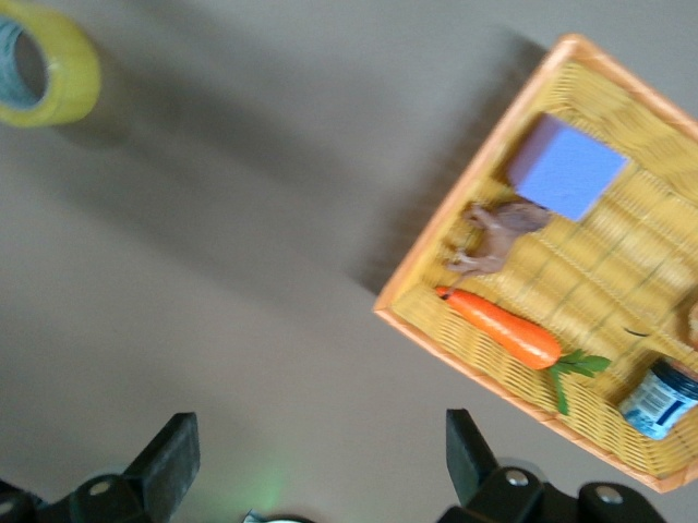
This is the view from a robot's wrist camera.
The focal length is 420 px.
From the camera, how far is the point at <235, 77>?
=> 41.0 cm
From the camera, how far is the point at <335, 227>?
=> 45.4 cm
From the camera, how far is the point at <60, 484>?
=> 69.6 cm
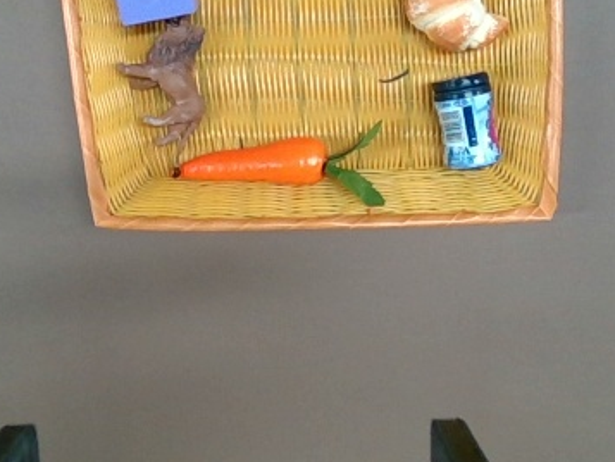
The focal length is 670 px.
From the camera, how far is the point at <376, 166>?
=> 61.2 cm
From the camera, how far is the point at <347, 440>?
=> 68.8 cm
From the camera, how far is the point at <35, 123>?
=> 60.2 cm
